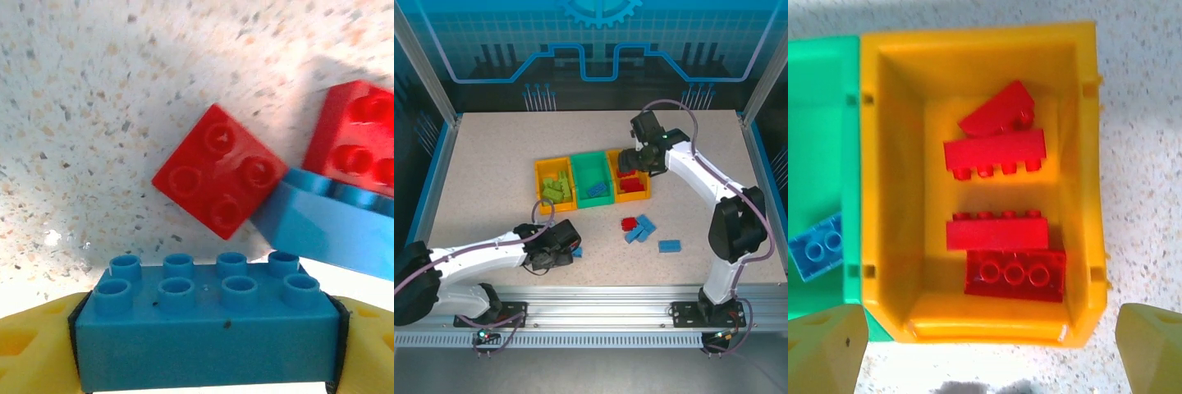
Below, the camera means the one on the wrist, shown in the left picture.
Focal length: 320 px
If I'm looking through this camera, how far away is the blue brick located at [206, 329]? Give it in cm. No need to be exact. 7
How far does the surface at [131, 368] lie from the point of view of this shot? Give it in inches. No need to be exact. 3
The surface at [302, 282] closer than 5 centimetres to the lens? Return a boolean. false
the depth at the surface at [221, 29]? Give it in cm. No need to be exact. 11
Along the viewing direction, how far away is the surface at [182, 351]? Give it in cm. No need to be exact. 7
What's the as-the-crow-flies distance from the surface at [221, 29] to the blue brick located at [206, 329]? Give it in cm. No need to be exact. 9
